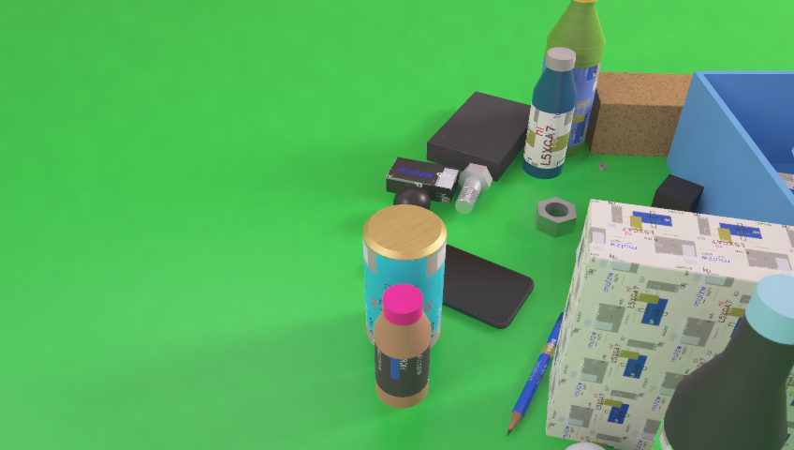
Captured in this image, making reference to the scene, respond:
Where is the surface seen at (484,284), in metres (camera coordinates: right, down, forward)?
(0.083, 0.056, 0.645)

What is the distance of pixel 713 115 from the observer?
0.695 meters

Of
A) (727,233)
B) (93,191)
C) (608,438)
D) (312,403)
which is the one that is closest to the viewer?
(727,233)

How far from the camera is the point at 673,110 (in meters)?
0.785

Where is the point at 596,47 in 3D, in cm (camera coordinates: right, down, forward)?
(21.7, -19.2, 73.8)

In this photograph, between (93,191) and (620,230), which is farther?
(93,191)

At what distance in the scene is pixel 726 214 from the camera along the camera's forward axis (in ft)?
2.199

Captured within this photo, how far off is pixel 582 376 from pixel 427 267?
13.7cm

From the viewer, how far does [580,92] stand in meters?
0.767

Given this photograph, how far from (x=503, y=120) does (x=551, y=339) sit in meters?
0.336

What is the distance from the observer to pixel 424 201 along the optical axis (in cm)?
70.6

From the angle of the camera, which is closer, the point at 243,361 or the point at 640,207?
the point at 640,207

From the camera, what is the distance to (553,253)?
2.269ft

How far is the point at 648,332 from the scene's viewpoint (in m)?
0.437

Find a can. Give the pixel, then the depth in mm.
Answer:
[404, 260], 510 mm

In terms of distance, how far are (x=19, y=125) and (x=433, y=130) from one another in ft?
1.754

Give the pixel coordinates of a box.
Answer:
[424, 178]

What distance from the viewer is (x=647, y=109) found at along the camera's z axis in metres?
0.786

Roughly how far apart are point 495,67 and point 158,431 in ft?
2.289
